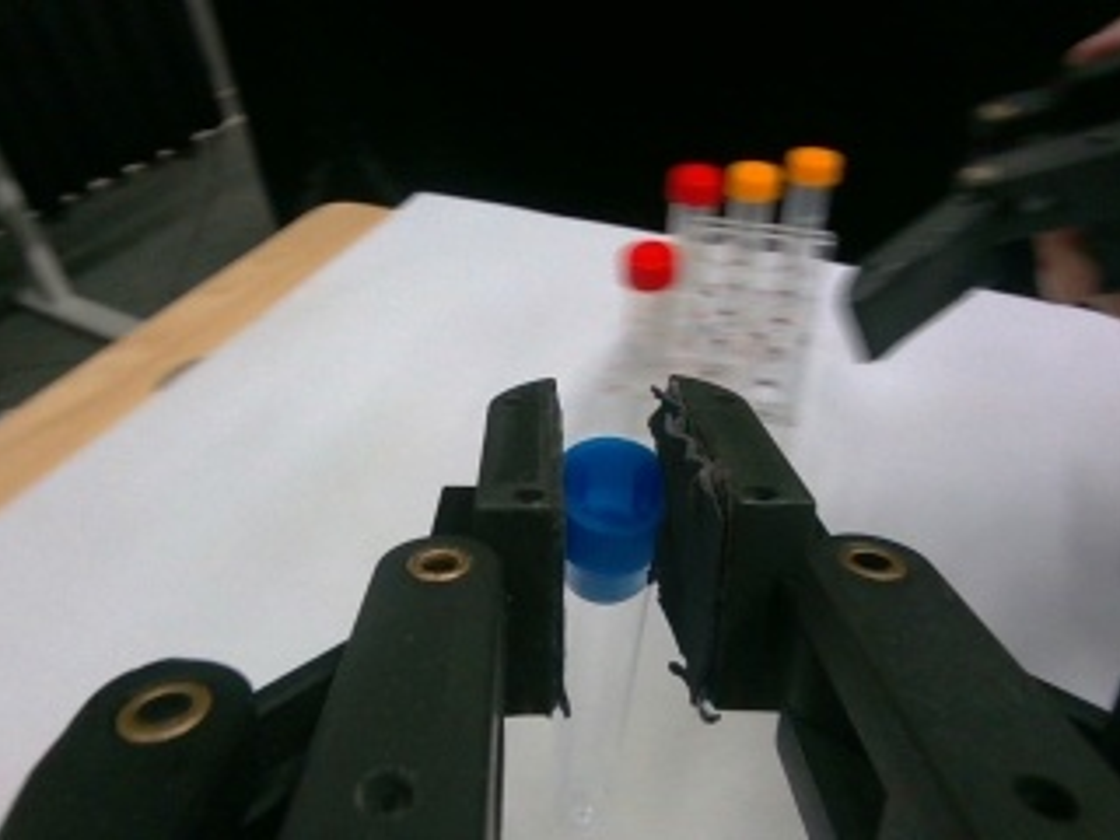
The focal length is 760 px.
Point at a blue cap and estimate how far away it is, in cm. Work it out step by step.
Location: (614, 474)
Edges: (614, 439), (614, 600)
Apparent size = 600 - 439 = 161 px
Real size ≈ 2.1 cm
Depth = focal length · real size / apparent size = 760 · 2.1 / 161 = 9.9 cm
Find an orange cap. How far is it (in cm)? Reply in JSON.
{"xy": [813, 166], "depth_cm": 35.2}
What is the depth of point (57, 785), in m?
0.05
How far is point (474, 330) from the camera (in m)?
0.47
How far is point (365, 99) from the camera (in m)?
1.34
